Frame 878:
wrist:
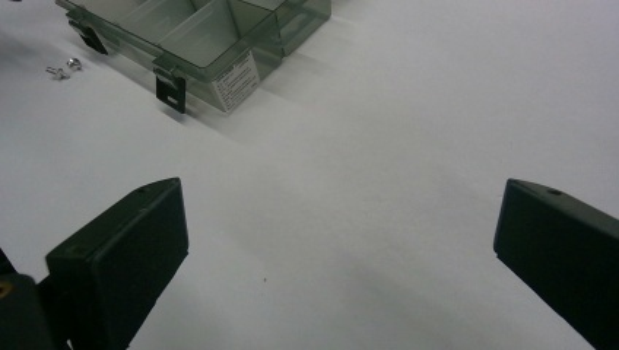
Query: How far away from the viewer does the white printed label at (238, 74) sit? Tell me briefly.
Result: 8.0 in, roughly.
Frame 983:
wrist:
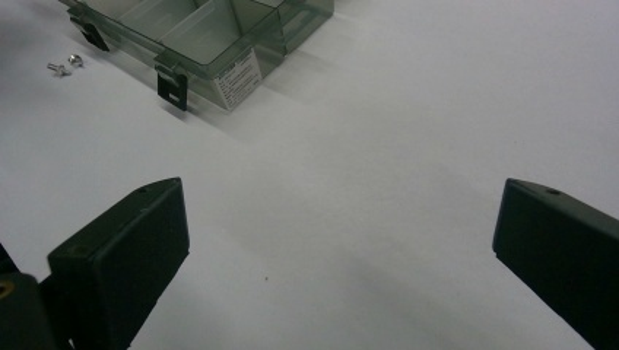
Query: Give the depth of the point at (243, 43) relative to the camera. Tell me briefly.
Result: It's about 7.5 in away.
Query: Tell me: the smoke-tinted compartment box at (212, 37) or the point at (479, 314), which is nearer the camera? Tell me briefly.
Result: Pretty sure it's the point at (479, 314).
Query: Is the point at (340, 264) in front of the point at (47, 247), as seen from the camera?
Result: yep
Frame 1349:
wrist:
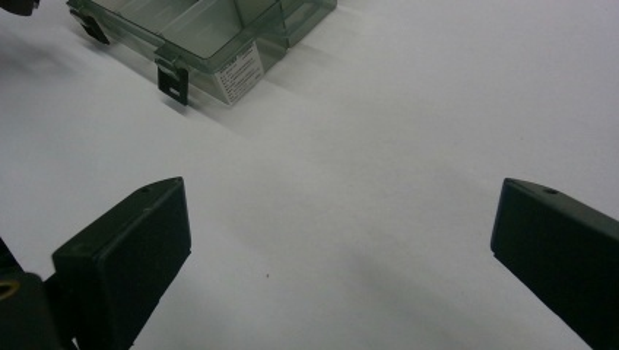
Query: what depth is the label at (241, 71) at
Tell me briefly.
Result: The label at (241, 71) sits about 7.9 in away.
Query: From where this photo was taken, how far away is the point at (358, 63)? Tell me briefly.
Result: 8.7 in.
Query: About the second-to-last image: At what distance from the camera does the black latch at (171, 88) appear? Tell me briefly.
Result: Depth: 8.3 in.
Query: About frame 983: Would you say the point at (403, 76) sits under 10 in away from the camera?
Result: yep
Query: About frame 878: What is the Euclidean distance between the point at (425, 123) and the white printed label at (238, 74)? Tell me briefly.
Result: They're about 4.8 in apart.
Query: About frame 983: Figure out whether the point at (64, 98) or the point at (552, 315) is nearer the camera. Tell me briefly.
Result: The point at (552, 315) is the nearer one.
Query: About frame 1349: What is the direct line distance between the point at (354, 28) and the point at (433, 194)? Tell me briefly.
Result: About 5.7 in, straight-line.
